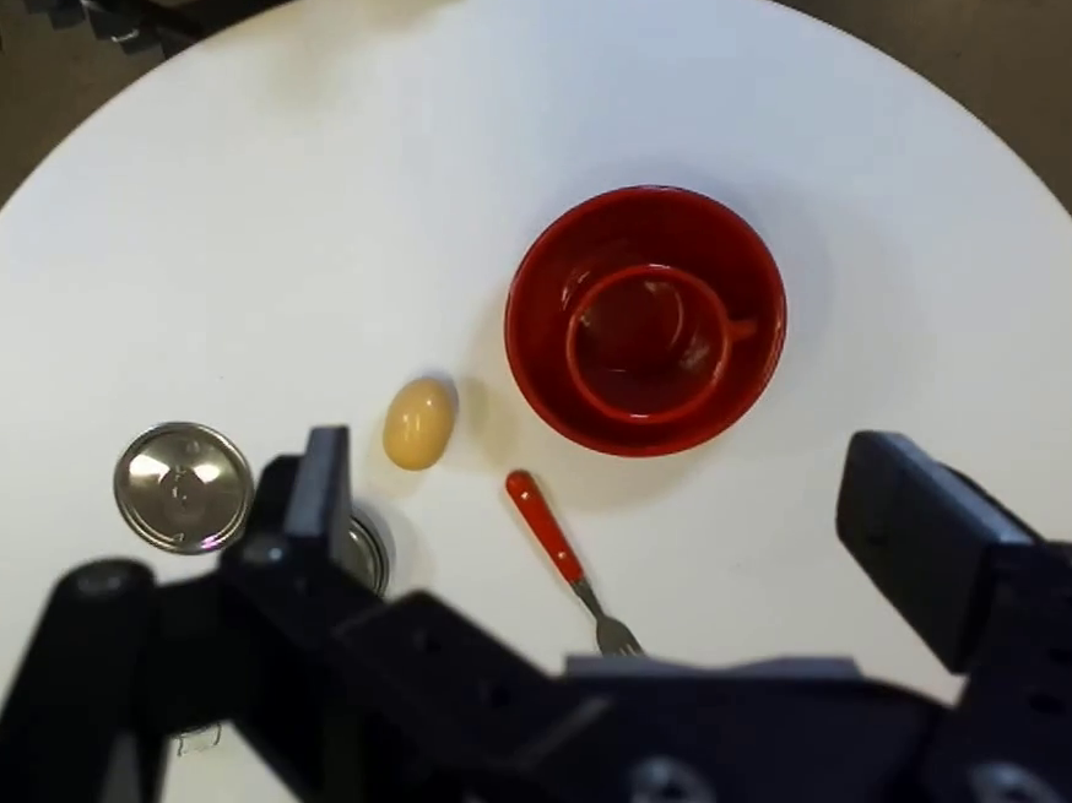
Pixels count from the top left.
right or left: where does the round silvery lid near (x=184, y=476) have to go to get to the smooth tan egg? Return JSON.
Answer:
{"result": "right"}
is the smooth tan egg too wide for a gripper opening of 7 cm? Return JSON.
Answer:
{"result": false}
